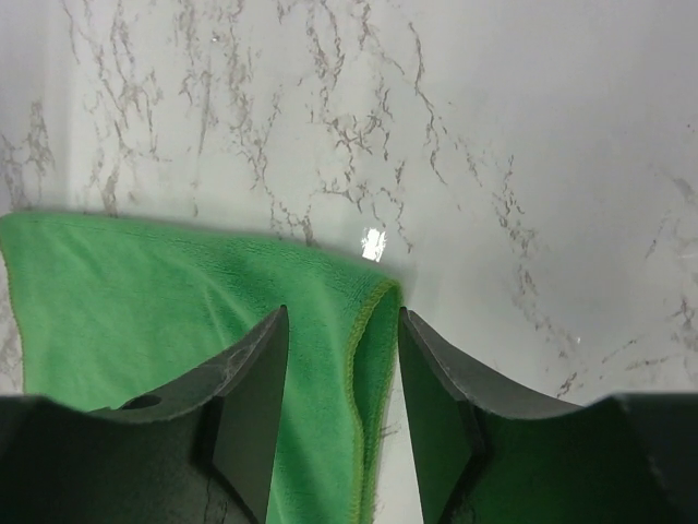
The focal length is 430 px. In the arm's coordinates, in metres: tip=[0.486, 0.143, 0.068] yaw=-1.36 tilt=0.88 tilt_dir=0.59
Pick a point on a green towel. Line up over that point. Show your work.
Green towel: at (124, 302)
Where the gripper would land: (377, 306)
Offset right in the picture ≈ -0.172 m
Offset up in the picture ≈ -0.010 m
Picture right, in the arm's axes = (cos(yaw), sin(yaw)) = (cos(-1.36), sin(-1.36)) = (0.209, -0.978)
Picture up, in the arm's axes = (-sin(yaw), cos(yaw)) = (0.978, 0.209)
Move = offset right × picture right + offset up × picture up = -0.172 × (0.209, -0.978) + (-0.010) × (0.978, 0.209) = (-0.046, 0.166) m
New position = tip + move = (0.486, 0.143) + (-0.046, 0.166) = (0.440, 0.309) m
Distance to move = √((-0.046)² + 0.166²) = 0.172 m
Lined up to begin with (within 0.02 m)? 0.172 ≥ 0.02, so no
